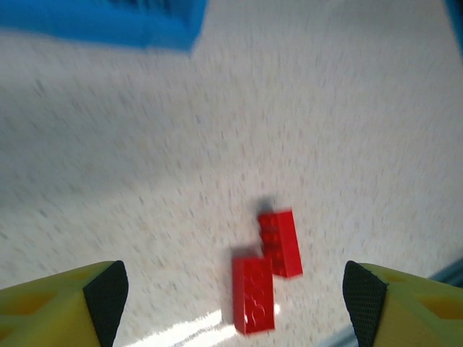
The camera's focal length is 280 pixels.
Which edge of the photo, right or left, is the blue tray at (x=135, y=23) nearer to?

Left.

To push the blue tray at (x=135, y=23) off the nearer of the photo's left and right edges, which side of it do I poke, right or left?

Right.

